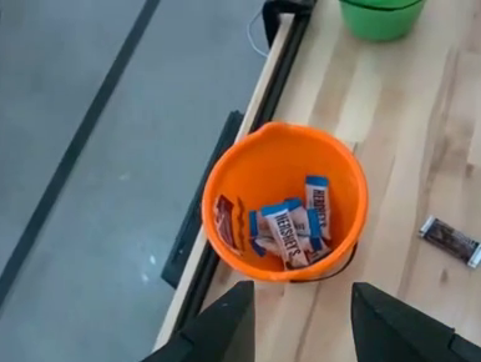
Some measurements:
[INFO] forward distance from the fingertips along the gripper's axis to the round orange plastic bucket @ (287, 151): 36.8 cm.
